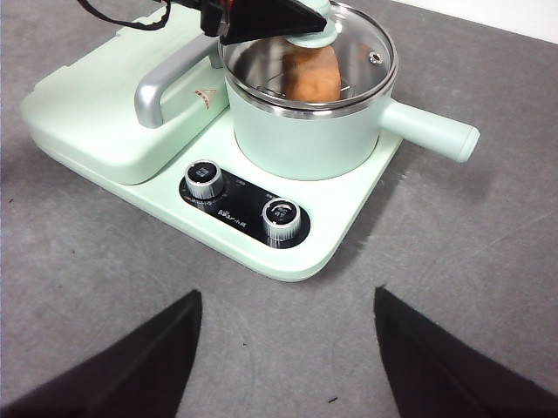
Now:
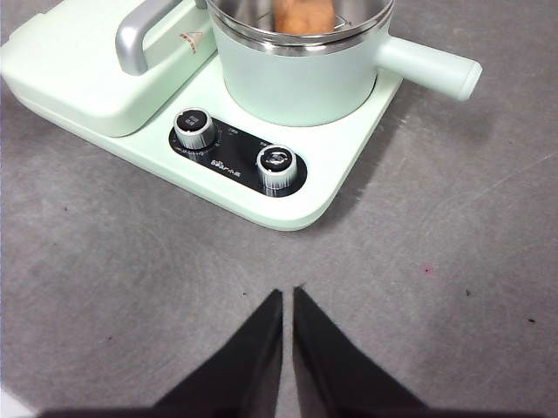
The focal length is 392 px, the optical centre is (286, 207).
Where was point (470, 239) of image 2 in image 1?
[469, 295]
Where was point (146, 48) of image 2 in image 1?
[162, 103]
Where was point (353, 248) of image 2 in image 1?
[354, 301]
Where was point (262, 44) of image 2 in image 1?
[272, 107]
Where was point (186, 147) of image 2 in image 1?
[195, 197]
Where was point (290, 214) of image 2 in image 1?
[293, 266]
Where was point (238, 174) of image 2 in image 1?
[244, 225]
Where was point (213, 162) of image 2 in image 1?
[220, 212]
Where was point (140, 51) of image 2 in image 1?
[157, 107]
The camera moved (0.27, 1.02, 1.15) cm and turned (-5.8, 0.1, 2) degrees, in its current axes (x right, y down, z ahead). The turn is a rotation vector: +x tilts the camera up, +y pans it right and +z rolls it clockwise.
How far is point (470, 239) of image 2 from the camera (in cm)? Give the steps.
Same point in image 1: (469, 295)
Lens distortion: small
With the camera's turn undone = (469, 295) rotated by (5.8, -0.1, -2) degrees = (467, 248)
Shift in y = 248 - 239 = 9 px, too small to triangulate
Depth by eye ≈ 36.3 cm
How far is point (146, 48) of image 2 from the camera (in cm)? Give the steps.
Same point in image 1: (162, 103)
Lens distortion: small
With the camera's turn undone = (162, 103) rotated by (5.8, -0.1, -2) degrees = (153, 64)
Shift in y = 64 - 48 = 16 px
Pixels from centre = 64 - 207 = -143 px
Depth = (focal length * move down - pixels from centre * move ahead) / shift = (392 * 1.02 - (-143) * 1.15) / 16 = (399.84 - (-164.45)) / 16 = 564.29 / 16 = 35.3 cm
